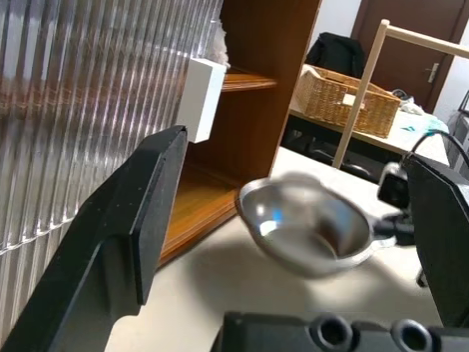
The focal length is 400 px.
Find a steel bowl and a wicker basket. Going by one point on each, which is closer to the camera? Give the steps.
Steel bowl: at (313, 230), depth ≈ 42.9 cm
Wicker basket: at (322, 92), depth ≈ 116.8 cm
Compare the depths: 42.9 < 116.8
Closer to the camera: steel bowl
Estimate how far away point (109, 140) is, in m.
0.22
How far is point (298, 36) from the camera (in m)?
0.45
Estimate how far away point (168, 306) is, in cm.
30.4
